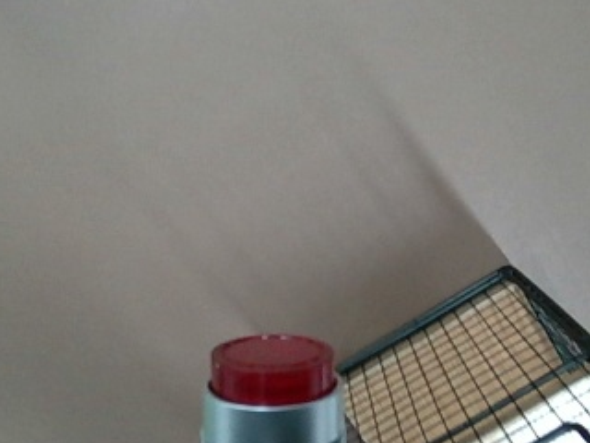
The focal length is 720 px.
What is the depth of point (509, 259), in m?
0.514
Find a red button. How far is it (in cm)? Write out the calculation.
Position in the image: (257, 370)
Opposite edges: (212, 370), (332, 370)
Size in pixels = 332 - 212 = 120 px
Physical size ~ 2.3 cm
Distance from the camera = focal length * physical size / size in pixels = 720 * 2.3 / 120 = 13.8 cm
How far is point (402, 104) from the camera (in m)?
0.478
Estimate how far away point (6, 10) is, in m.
0.449
